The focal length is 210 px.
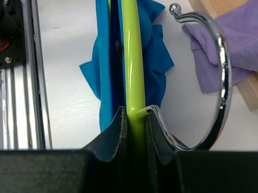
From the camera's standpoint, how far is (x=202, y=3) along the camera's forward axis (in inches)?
17.67

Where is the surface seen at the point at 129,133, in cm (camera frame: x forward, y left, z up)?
(12.3, 0.0, -2.1)

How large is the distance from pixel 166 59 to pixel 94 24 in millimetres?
208

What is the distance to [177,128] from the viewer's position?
1.388 feet

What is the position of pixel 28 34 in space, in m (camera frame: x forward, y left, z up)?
(0.530, 0.251, 0.156)

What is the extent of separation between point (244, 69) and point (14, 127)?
1.587 feet

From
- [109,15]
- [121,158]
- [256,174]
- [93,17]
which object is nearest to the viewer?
[256,174]

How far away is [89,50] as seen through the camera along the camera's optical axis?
49.8 cm

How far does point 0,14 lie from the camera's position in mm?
440

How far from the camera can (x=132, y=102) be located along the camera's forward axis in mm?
128

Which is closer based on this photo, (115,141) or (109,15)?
(115,141)

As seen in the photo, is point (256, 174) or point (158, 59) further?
point (158, 59)

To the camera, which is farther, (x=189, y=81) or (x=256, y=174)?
(x=189, y=81)

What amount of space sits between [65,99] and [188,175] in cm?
45.9

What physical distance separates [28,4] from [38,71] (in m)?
0.206

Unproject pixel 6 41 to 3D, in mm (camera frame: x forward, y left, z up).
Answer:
(516, 298, 135)

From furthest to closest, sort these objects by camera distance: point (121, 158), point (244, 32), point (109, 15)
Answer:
point (244, 32)
point (109, 15)
point (121, 158)

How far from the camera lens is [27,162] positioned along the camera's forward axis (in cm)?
3.4

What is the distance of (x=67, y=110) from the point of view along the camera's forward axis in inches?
18.13

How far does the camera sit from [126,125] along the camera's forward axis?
11.4cm

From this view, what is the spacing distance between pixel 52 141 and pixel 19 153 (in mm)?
441

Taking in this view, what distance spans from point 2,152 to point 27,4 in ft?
2.085

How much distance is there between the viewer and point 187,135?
0.417 meters
